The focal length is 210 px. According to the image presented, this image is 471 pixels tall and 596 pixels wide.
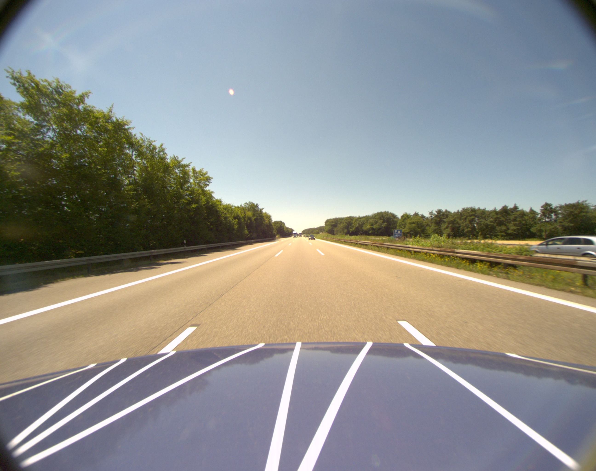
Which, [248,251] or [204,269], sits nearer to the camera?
[204,269]

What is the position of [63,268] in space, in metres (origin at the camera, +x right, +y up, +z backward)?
(-9.54, -1.23, -8.48)

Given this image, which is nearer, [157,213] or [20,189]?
[20,189]

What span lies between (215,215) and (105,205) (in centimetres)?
1458

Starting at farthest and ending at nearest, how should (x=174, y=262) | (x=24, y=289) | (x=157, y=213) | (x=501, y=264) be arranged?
1. (x=157, y=213)
2. (x=174, y=262)
3. (x=24, y=289)
4. (x=501, y=264)

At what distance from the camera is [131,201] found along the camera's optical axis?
589 inches

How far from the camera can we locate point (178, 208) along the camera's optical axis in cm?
1930

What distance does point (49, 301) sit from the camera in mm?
5842

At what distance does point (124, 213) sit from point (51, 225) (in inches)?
156

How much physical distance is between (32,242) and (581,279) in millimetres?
18648

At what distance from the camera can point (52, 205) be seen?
31.5 feet

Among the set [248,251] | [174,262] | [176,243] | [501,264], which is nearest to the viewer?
[501,264]

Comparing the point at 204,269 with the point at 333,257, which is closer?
the point at 204,269

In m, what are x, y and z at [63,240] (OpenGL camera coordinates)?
(-11.61, -0.13, -10.33)

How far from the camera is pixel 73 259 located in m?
10.5

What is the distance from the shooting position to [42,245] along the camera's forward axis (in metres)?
9.62

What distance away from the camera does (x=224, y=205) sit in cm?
3308

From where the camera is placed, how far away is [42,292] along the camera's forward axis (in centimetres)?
690

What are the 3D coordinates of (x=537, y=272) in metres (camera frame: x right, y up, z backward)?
(6.85, -1.00, -6.02)

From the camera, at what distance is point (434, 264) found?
32.9 feet

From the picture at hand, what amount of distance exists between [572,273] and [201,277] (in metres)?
11.5

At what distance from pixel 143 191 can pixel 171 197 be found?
2.50 meters

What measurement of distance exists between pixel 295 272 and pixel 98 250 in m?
11.6
